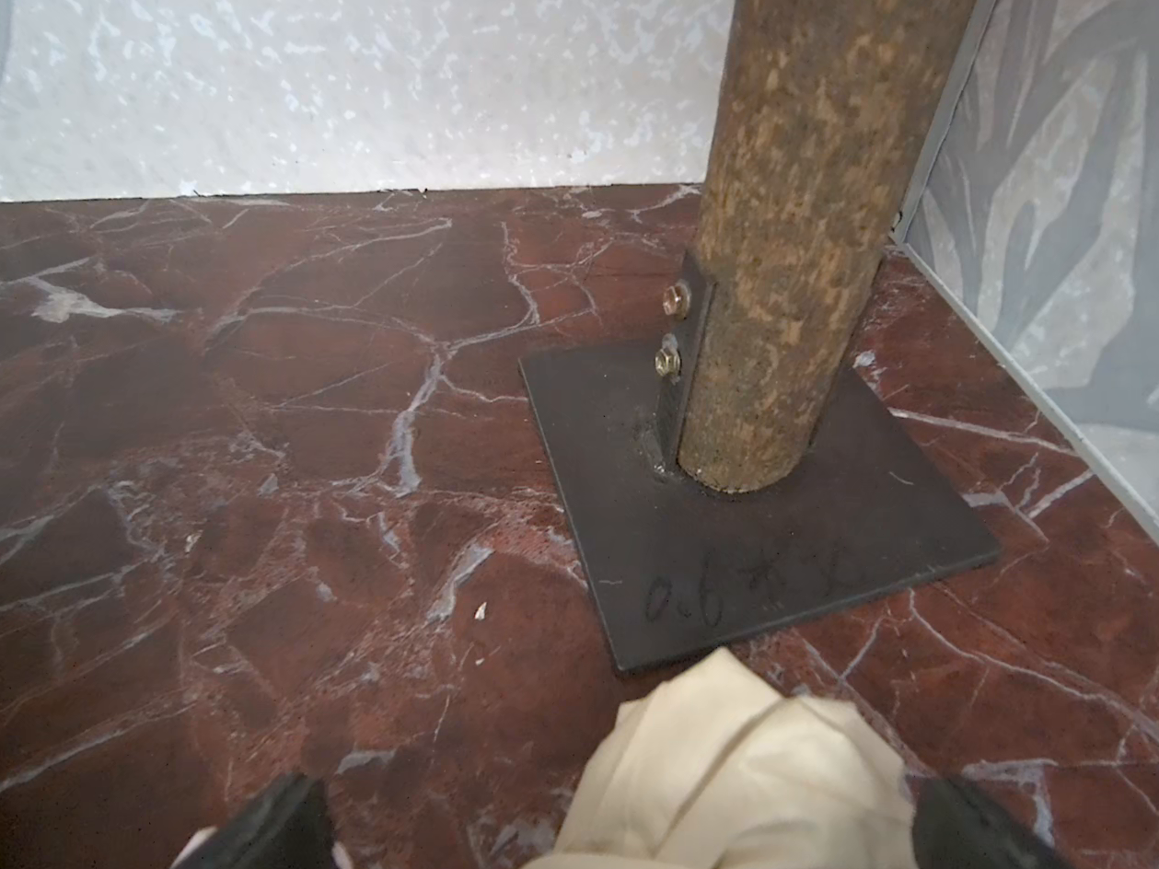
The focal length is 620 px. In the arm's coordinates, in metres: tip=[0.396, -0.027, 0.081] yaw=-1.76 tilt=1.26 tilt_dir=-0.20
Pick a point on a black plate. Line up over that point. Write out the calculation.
Black plate: at (760, 539)
Spot straight below the gripper: (620, 844)
Offset right in the picture: about 0.050 m
Offset up in the picture: about 0.102 m
Picture right, in the arm's axes = (cos(yaw), sin(yaw)) = (cos(-1.76), sin(-1.76)) = (-0.188, -0.982)
Picture up, in the arm's axes = (-sin(yaw), cos(yaw)) = (0.982, -0.188)
Move = offset right * picture right + offset up * picture up = 0.050 * (-0.188, -0.982) + 0.102 * (0.982, -0.188) = (0.091, -0.068) m
Goal = tip + move = (0.396, -0.027) + (0.091, -0.068) = (0.487, -0.095) m
Length of the move = sqrt(0.091^2 + (-0.068)^2) = 0.114 m
Lined up before moving (within 0.02 m)? 0.114 >= 0.02, so no
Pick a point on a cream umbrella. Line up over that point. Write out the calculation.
Cream umbrella: at (723, 846)
Spot straight below the gripper: (620, 844)
Offset right in the picture: about 0.017 m
Offset up in the picture: about -0.001 m
Picture right, in the arm's axes = (cos(yaw), sin(yaw)) = (cos(-1.76), sin(-1.76)) = (-0.188, -0.982)
Picture up, in the arm's axes = (-sin(yaw), cos(yaw)) = (0.982, -0.188)
Move = offset right * picture right + offset up * picture up = 0.017 * (-0.188, -0.982) + (-0.001) * (0.982, -0.188) = (-0.004, -0.017) m
Goal = tip + move = (0.396, -0.027) + (-0.004, -0.017) = (0.392, -0.044) m
Length of the move = sqrt((-0.004)^2 + (-0.017)^2) = 0.017 m
Lined up before moving (within 0.02 m)? 0.017 < 0.02, so yes
